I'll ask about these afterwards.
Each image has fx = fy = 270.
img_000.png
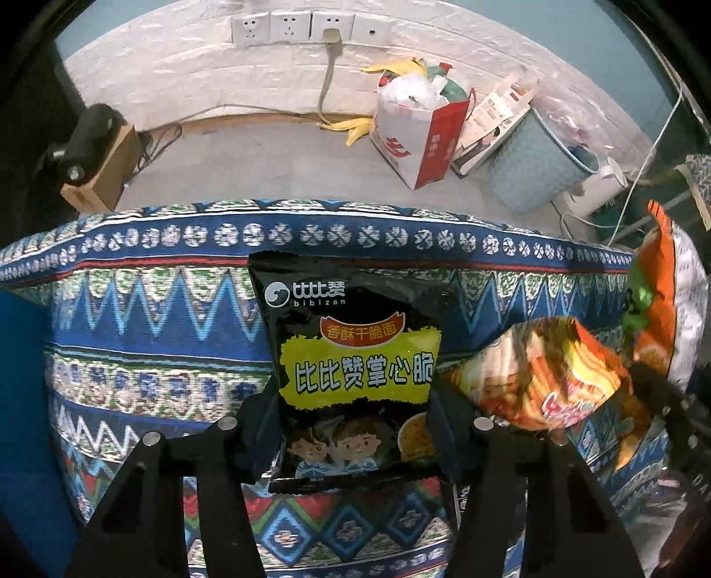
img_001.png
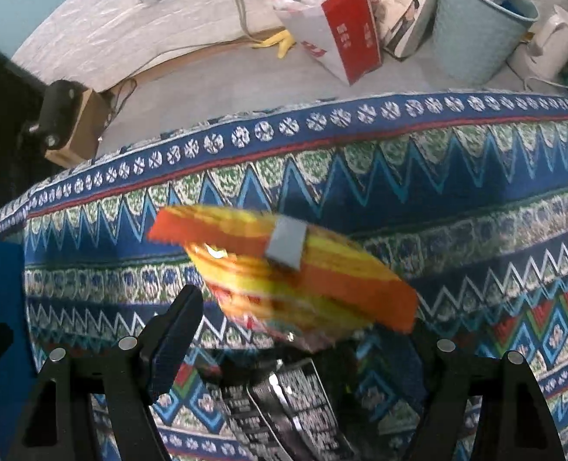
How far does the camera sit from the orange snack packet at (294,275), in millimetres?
73 mm
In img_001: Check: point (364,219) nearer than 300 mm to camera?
yes
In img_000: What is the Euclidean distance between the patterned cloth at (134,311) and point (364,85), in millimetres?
674 mm
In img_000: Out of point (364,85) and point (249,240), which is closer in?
point (249,240)
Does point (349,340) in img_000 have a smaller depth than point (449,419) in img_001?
no
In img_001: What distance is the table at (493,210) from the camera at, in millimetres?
120 mm
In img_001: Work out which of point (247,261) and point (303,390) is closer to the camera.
point (247,261)
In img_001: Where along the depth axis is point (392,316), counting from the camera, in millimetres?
68 mm
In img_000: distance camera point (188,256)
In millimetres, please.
115 mm
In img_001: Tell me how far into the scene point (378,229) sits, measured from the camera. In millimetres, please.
136 mm
